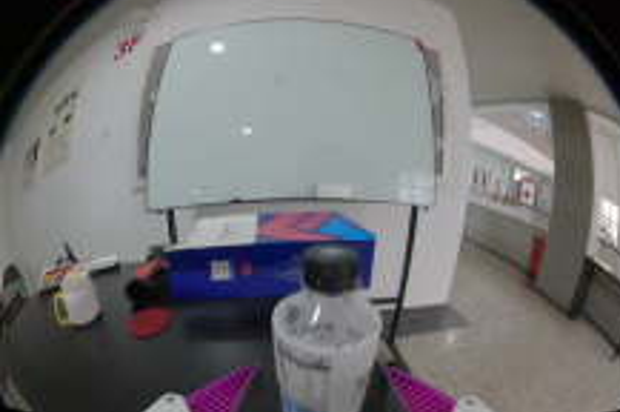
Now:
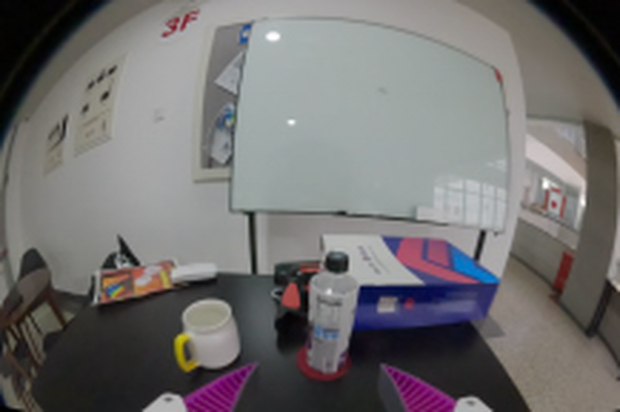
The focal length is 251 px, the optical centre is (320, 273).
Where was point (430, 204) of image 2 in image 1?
[333, 182]
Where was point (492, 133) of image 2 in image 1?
[410, 102]
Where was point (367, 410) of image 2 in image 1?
[156, 365]
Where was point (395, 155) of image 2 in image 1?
[292, 138]
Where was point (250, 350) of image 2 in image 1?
[106, 314]
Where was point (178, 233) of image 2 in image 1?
[122, 241]
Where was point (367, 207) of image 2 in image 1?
[265, 193]
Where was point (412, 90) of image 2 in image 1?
[312, 72]
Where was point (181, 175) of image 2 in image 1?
[122, 187]
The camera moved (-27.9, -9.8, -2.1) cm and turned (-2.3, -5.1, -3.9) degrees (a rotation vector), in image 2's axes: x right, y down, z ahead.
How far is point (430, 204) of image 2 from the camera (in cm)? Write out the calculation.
In image 1: (333, 182)
Lens distortion: too large to triangulate
Estimated depth ≈ 90.7 cm
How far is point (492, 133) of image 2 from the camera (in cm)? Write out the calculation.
In image 1: (410, 102)
Lens distortion: too large to triangulate
Estimated depth ≈ 79.5 cm
